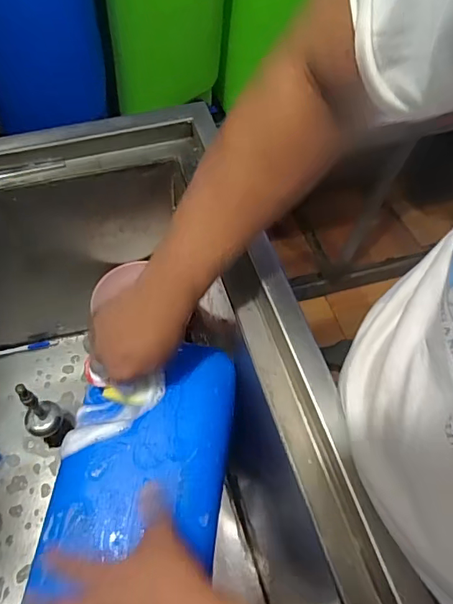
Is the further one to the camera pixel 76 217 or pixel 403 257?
pixel 403 257

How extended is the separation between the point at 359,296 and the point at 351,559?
4.253ft

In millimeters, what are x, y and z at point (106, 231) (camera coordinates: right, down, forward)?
(-173, -101, 661)

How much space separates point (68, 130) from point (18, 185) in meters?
0.087

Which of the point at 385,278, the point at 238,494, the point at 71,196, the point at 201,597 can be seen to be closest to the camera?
the point at 201,597

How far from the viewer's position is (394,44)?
0.804ft

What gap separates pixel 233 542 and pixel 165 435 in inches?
14.34

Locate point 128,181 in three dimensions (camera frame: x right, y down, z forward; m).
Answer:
(-0.124, -0.150, 0.582)

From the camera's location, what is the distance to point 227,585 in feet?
2.243

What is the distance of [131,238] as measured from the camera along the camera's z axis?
69.0 cm

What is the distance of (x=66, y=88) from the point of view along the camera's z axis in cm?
76.5

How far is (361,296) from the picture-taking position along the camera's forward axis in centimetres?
160.6

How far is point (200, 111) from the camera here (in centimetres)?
57.8

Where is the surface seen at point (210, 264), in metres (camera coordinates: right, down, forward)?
(-0.014, -0.029, 0.368)

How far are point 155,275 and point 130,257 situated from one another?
368 mm

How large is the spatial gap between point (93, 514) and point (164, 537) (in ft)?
0.293

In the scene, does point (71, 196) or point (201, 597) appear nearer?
point (201, 597)

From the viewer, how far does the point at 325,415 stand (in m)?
0.408

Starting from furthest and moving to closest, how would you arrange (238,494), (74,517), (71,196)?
1. (238,494)
2. (71,196)
3. (74,517)

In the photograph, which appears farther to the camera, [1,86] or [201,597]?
[1,86]

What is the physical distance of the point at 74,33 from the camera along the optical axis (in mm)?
694

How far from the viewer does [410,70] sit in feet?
0.817

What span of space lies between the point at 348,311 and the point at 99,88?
1.071m
